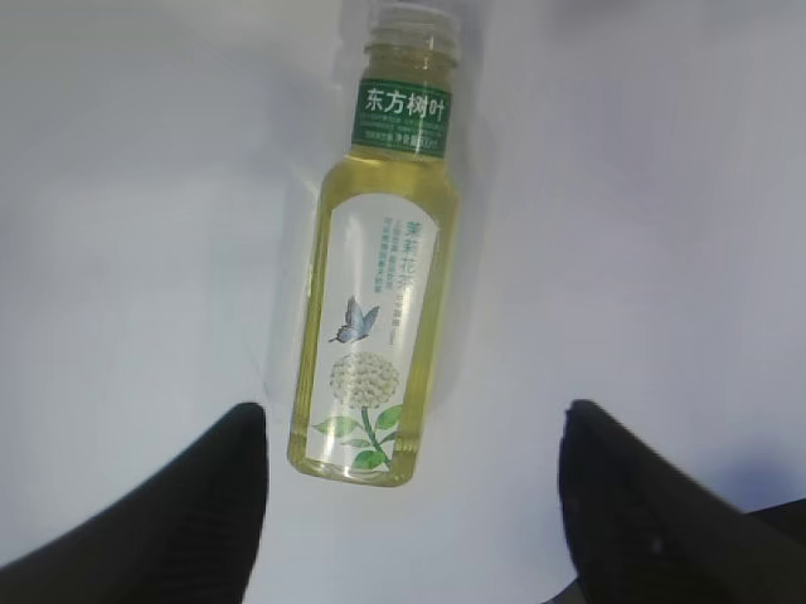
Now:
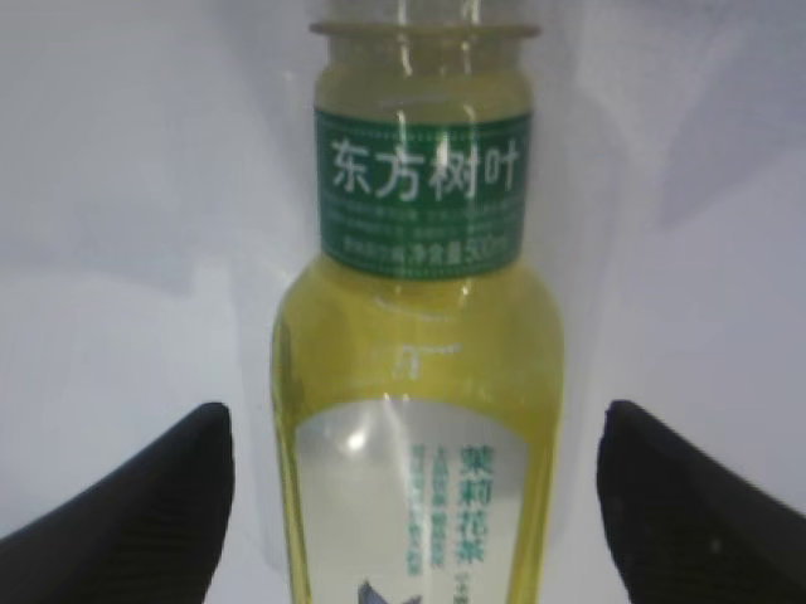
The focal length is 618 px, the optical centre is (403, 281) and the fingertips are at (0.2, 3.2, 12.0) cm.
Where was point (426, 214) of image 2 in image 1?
[404, 120]
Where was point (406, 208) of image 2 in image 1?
[396, 117]
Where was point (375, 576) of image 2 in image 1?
[358, 293]
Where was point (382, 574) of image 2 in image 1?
[361, 291]
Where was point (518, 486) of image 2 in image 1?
[431, 251]
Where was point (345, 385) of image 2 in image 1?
[358, 189]
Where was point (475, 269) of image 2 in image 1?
[422, 151]
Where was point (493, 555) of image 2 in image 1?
[415, 286]
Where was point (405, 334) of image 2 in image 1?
[388, 170]
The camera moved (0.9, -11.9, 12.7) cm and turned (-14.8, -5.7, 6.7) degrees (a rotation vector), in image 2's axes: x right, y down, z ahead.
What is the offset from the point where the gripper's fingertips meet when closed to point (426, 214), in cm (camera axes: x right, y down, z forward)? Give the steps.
In image 1: (404, 120)
Lens distortion: small
With the camera's turn undone = (404, 120) rotated by (14.8, 5.7, -6.7) degrees = (438, -71)
Shift in y = -71 − 214 = -285 px
Pixels from centre = -71 − 281 = -352 px
Depth = (focal length × move down − pixels from centre × move ahead) / shift = (618 × (-11.9) − (-352) × 12.7) / (-285) = (-7354.2 − (-4470.4)) / (-285) = -2883.8 / (-285) = 10.1 cm
Right of the camera = (x − centre x) × depth / focal length = (426 − 403) × 10.1 / 618 = 0.4 cm
Down from the camera = (y − centre y) × depth / focal length = (214 − 281) × 10.1 / 618 = -1.1 cm
From the fingertips = (right, down, depth) − fingertips = (0.4, -1.1, 10.1) − (0.2, 3.2, 12.0) = (0.2, -4.3, -1.9) cm
Between the fingers? no
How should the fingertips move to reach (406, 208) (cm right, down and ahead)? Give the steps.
In image 1: (396, 117)
Lens distortion: small
With the camera's turn undone = (396, 117) rotated by (14.8, 5.7, -6.7) degrees = (429, -73)
Shift in y = -73 − 208 = -281 px
Pixels from centre = -73 − 281 = -354 px
Depth = (focal length × move down − pixels from centre × move ahead) / shift = (618 × (-11.9) − (-354) × 12.7) / (-281) = (-7354.2 − (-4495.8)) / (-281) = -2858.4 / (-281) = 10.2 cm
Right of the camera = (x − centre x) × depth / focal length = (406 − 403) × 10.2 / 618 = 0.0 cm
Down from the camera = (y − centre y) × depth / focal length = (208 − 281) × 10.2 / 618 = -1.2 cm
From the fingertips = (right, down, depth) − fingertips = (0.0, -1.2, 10.2) − (0.2, 3.2, 12.0) = (-0.2, -4.4, -1.8) cm
Between the fingers? no
